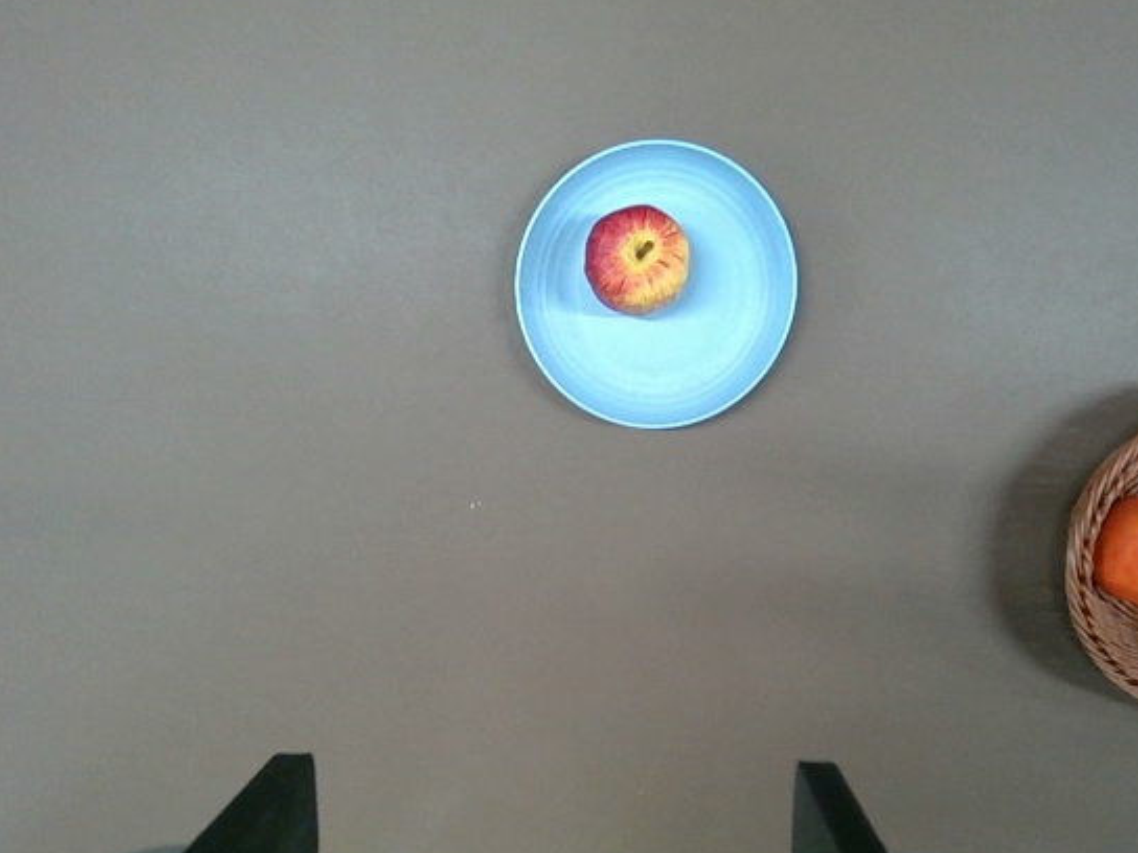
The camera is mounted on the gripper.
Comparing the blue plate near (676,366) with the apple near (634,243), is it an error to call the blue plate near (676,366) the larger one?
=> no
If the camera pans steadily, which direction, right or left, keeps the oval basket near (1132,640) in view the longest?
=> right
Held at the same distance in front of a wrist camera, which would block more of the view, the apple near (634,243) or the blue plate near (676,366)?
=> the blue plate
